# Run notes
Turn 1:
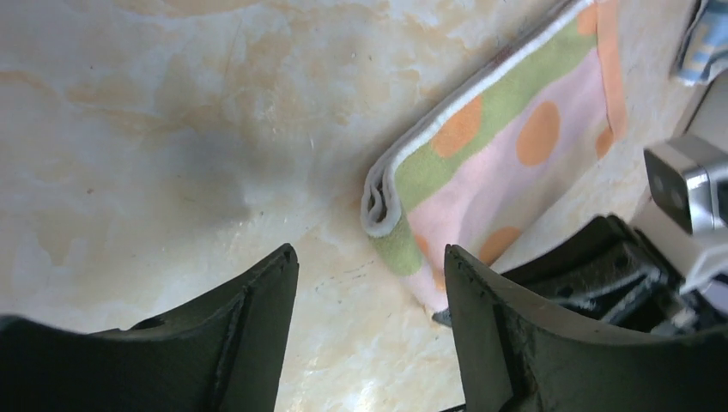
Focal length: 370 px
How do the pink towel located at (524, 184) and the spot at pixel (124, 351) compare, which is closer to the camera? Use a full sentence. From the camera's viewpoint, the closer of the pink towel located at (524, 184) and the spot at pixel (124, 351) is the spot at pixel (124, 351).
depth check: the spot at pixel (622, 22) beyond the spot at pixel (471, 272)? yes
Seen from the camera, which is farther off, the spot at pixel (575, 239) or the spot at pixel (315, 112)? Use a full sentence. Between the spot at pixel (575, 239) and the spot at pixel (315, 112), the object deeper in the scene is the spot at pixel (575, 239).
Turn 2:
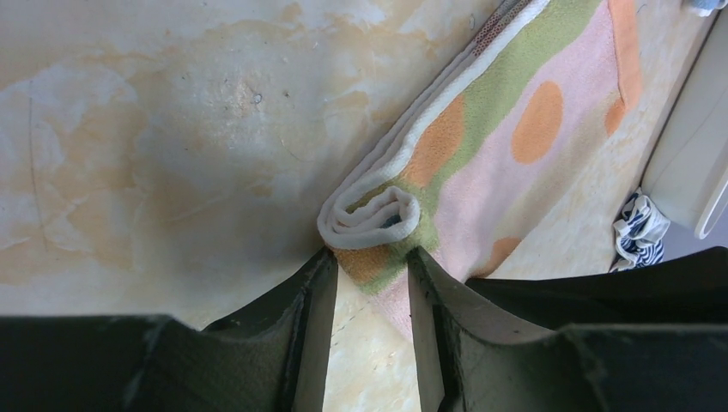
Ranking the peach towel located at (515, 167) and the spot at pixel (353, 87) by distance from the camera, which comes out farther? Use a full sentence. Given the peach towel located at (515, 167) and the spot at pixel (353, 87), the farther one from the lens is the peach towel located at (515, 167).
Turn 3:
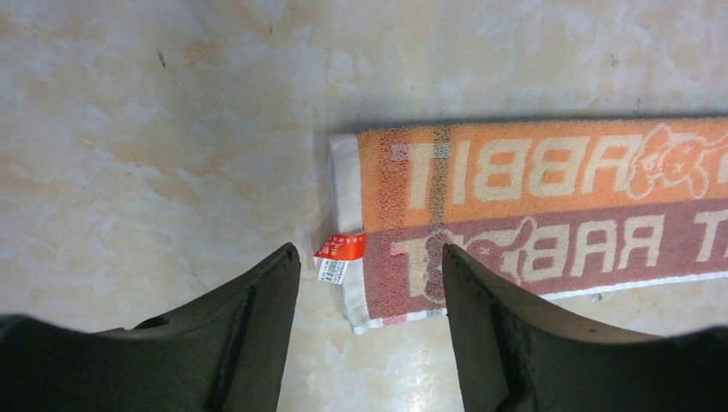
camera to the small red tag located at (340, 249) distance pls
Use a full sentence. The small red tag located at (340, 249) lies at roughly 21.2 cm from the camera.
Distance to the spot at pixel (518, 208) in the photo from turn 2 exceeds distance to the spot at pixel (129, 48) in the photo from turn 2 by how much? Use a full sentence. Measured from the camera, the spot at pixel (518, 208) in the photo from turn 2 sits behind the spot at pixel (129, 48) in the photo from turn 2 by 15.0 cm.
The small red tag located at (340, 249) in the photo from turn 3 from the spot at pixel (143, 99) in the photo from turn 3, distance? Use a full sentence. The small red tag located at (340, 249) in the photo from turn 3 and the spot at pixel (143, 99) in the photo from turn 3 sit about 12.8 cm from each other.
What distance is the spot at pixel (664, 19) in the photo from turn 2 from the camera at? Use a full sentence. The depth of the spot at pixel (664, 19) in the photo from turn 2 is 31.8 cm.
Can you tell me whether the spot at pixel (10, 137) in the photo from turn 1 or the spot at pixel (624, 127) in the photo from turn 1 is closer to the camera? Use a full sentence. Of the spot at pixel (10, 137) in the photo from turn 1 and the spot at pixel (624, 127) in the photo from turn 1, the lower depth value goes to the spot at pixel (10, 137) in the photo from turn 1.
